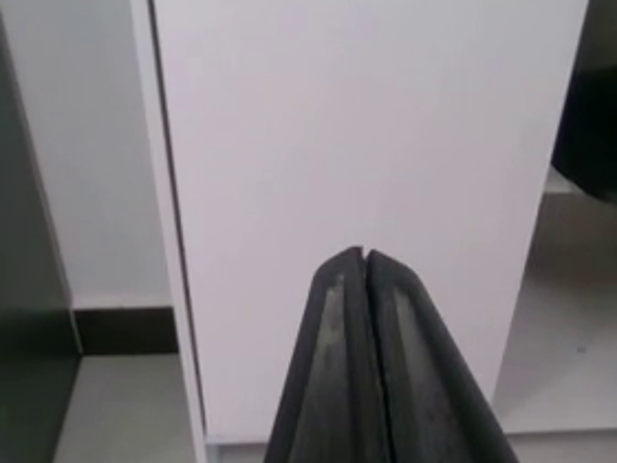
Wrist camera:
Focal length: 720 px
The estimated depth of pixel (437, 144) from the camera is 455 mm.
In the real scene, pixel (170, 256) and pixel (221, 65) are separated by 137 mm, point to point.
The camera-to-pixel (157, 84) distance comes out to 419 mm.
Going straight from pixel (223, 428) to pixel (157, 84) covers 302 mm.
